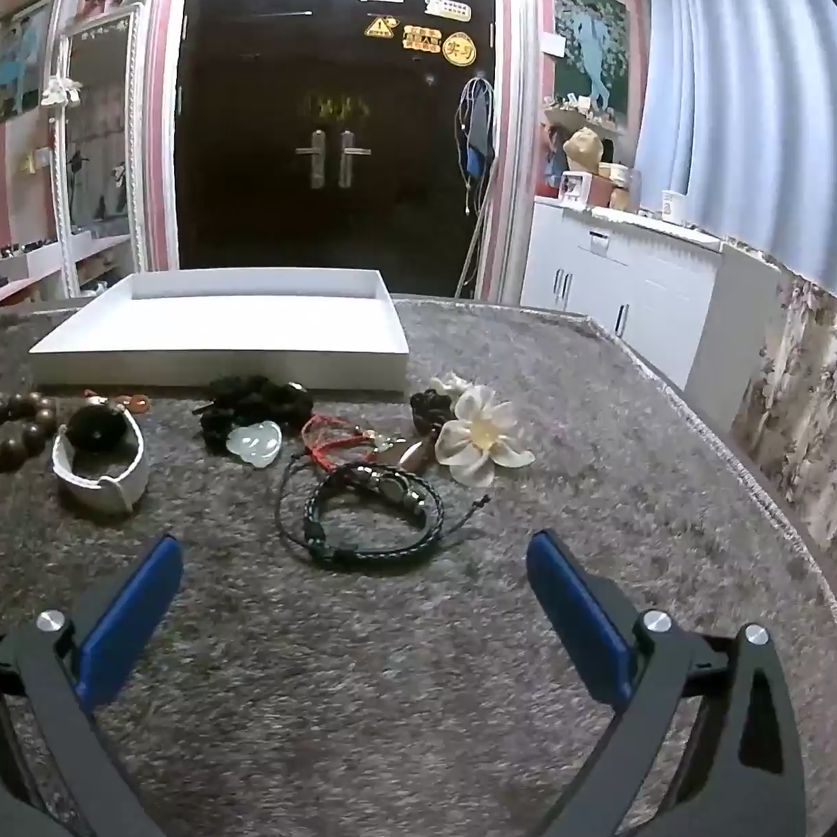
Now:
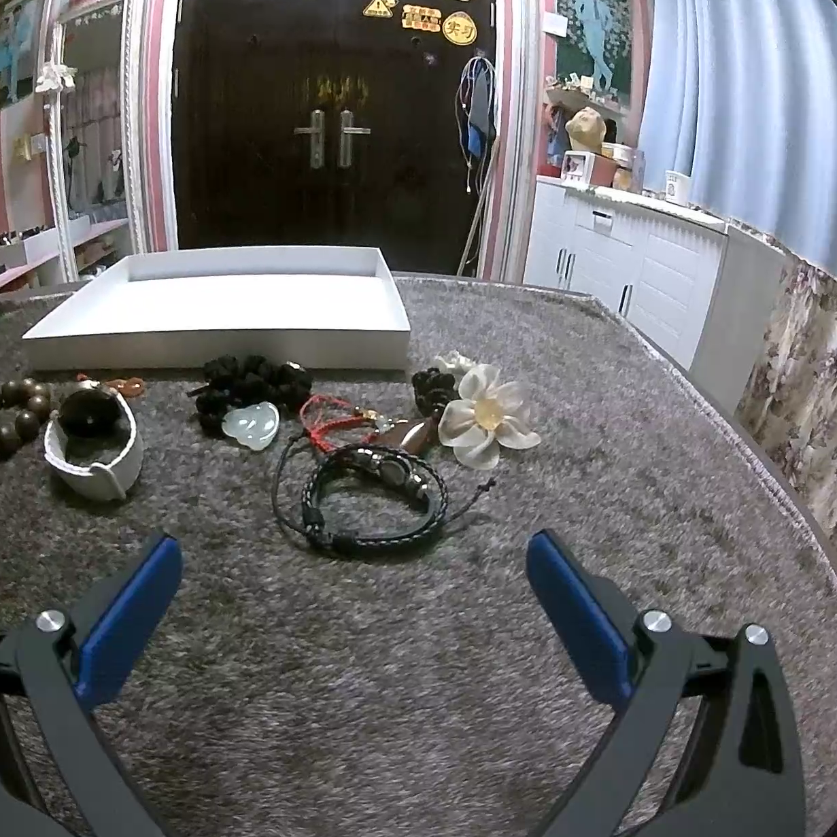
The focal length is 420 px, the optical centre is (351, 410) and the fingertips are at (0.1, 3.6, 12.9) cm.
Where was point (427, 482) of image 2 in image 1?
[425, 499]
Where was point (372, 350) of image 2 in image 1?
[372, 371]
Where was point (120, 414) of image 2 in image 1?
[127, 430]
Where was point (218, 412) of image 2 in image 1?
[223, 430]
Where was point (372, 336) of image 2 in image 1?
[372, 358]
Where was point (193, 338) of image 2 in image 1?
[196, 357]
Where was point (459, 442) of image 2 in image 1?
[456, 460]
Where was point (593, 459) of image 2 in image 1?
[586, 477]
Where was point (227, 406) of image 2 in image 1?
[231, 424]
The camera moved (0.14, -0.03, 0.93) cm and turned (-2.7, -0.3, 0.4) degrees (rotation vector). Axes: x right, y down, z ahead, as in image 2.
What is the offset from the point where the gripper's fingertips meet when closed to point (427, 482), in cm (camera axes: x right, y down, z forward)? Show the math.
Match in image 1: (425, 499)
Lens distortion: small
Without the rotation = (425, 499) rotated by (2.7, 0.3, -0.4) degrees = (427, 478)
Parallax in y = 478 − 482 = -4 px, too small to triangulate
Depth ≈ 20.3 cm
Right of the camera ≈ 3.8 cm
Down from the camera ≈ 3.6 cm
From the fingertips = (right, down, depth) − fingertips = (3.8, 3.6, 20.3) − (0.1, 3.6, 12.9) = (3.7, 0.0, 7.4) cm
Between the fingers? no
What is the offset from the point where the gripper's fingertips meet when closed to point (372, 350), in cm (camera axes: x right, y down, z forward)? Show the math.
Match in image 1: (372, 371)
Lens distortion: small
Without the rotation = (372, 371) rotated by (2.7, 0.3, -0.4) degrees = (374, 351)
Parallax in x = 374 − 372 = 2 px, too small to triangulate
Depth ≈ 30.3 cm
Right of the camera = (x − centre x) × depth ÷ focal length = (372 − 351) × 30.3 ÷ 420 = 1.5 cm
Down from the camera = (y − centre y) × depth ÷ focal length = (350 − 410) × 30.3 ÷ 420 = -4.3 cm
From the fingertips = (right, down, depth) − fingertips = (1.5, -4.3, 30.3) − (0.1, 3.6, 12.9) = (1.4, -7.9, 17.4) cm
Between the fingers? no
